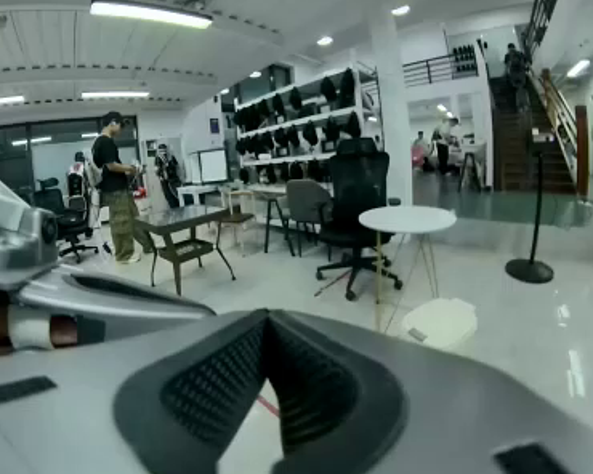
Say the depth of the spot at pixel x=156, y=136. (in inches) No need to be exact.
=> Approximately 170 in.
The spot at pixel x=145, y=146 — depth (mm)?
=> 4201 mm from the camera.
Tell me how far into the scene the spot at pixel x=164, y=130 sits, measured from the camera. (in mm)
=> The depth is 4436 mm.
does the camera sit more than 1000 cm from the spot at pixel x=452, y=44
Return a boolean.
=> false
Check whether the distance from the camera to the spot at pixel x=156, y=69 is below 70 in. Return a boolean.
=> false
